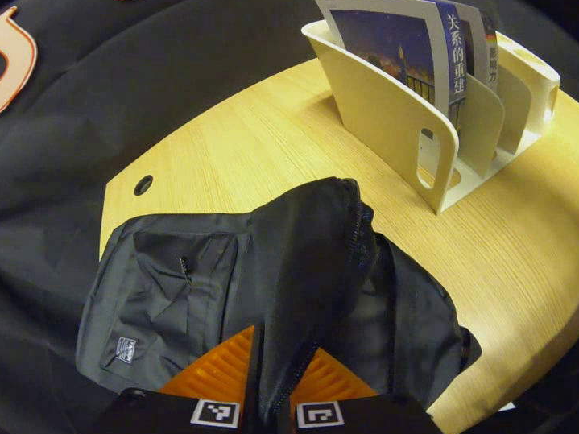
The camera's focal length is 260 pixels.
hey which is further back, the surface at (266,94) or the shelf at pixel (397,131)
surface at (266,94)
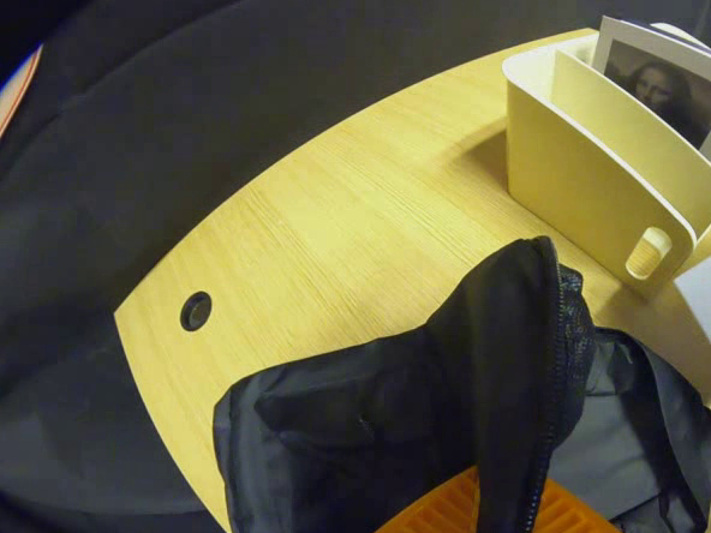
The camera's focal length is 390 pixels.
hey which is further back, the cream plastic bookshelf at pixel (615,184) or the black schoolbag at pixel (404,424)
black schoolbag
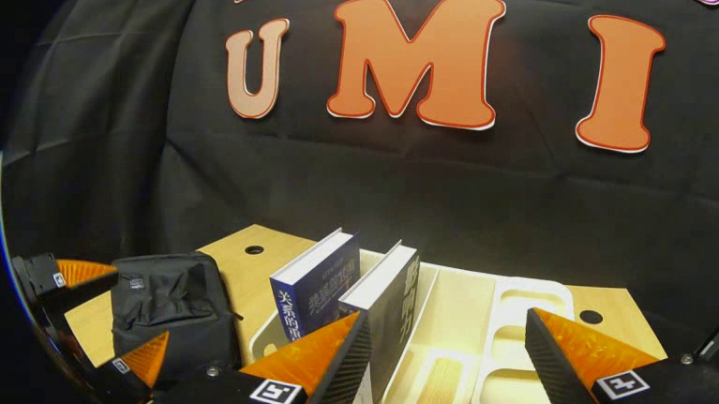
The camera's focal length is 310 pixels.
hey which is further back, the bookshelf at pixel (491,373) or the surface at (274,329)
surface at (274,329)
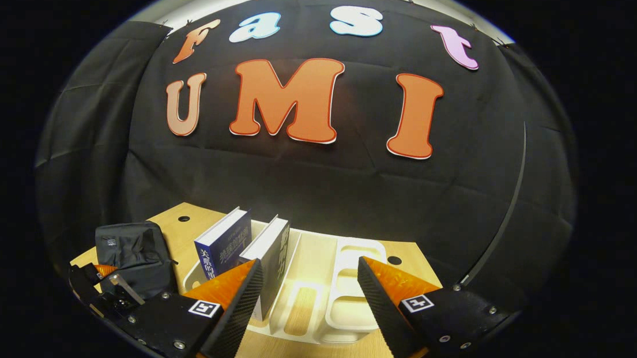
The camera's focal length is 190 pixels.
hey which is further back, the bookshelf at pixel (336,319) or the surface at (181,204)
surface at (181,204)
